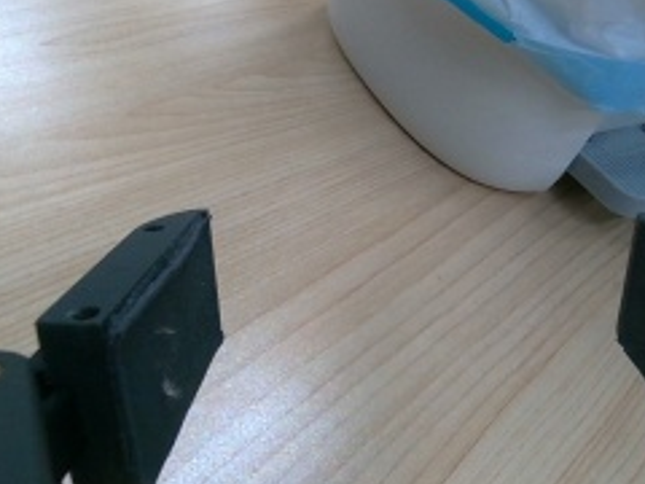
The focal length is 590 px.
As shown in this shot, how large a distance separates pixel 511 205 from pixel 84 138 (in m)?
0.173

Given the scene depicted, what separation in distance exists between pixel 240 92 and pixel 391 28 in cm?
7.1

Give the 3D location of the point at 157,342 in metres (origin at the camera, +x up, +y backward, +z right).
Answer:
(-0.014, -0.086, -0.023)

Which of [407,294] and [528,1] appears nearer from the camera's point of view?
[528,1]

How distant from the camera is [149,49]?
27.0 centimetres

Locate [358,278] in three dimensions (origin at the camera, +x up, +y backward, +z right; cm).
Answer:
(-1.3, -20.8, 1.3)

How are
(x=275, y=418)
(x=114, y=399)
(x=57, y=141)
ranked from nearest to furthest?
(x=114, y=399), (x=275, y=418), (x=57, y=141)

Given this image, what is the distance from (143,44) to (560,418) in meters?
0.232

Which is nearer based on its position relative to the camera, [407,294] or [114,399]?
[114,399]

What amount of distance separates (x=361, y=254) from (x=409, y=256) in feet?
0.061

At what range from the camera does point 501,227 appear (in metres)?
0.237

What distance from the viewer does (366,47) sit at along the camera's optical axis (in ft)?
0.887

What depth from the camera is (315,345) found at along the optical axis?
0.188 meters

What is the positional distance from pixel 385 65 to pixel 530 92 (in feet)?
0.245

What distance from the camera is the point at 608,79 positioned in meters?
0.186

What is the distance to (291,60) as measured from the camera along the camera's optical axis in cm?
28.6

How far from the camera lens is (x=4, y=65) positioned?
0.247 m

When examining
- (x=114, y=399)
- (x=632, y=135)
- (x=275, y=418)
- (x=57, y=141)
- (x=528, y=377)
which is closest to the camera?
(x=114, y=399)

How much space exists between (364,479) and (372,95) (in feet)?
0.595

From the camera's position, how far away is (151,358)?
83mm

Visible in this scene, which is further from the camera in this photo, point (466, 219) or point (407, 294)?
point (466, 219)

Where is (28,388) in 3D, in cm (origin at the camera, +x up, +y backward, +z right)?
(-1.7, -7.1, -3.4)

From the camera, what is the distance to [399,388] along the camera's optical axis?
0.599 feet
